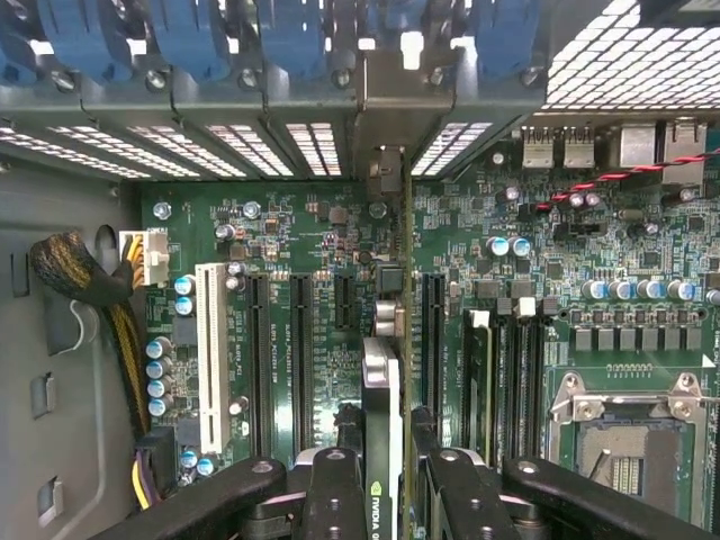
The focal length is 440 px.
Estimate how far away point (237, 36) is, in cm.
9.3
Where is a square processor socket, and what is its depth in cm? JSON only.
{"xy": [626, 450], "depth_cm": 21.2}
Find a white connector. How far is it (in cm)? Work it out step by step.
Pixel: (209, 350)
Opposite edges: (210, 263), (216, 453)
Size in the image = √((216 − 210)² + (453 − 263)²) = 190 px
Real size ≈ 8.6 cm
Depth = focal length × real size ÷ size in the image = 440 × 8.6 ÷ 190 = 19.9 cm
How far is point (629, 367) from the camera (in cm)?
21.1
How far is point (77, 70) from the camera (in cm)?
9.6
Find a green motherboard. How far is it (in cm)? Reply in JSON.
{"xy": [305, 242], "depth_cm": 20.8}
